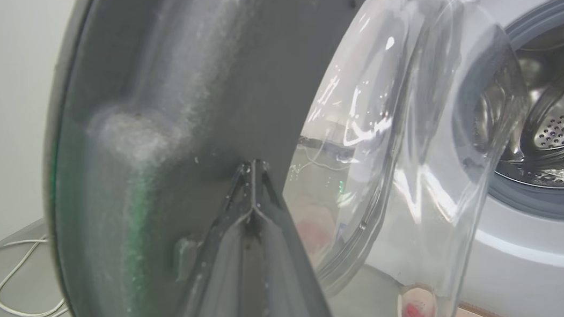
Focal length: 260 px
(1) What's the distance from my viewpoint to point (504, 213)? (in mm)
Solution: 477
(2) From where this photo was taken, how far away is point (544, 312)? (in mm)
Solution: 506
(3) I'm trying to tell which is farther from the camera, point (547, 204) or point (11, 277).
Solution: point (11, 277)
(4) What's the distance from my viewpoint to point (505, 244)? (in mm)
Solution: 493
(5) depth from camera for point (524, 0)
(in mm)
Solution: 349
(6) the camera and point (494, 228) more than 300 mm apart?
Solution: yep
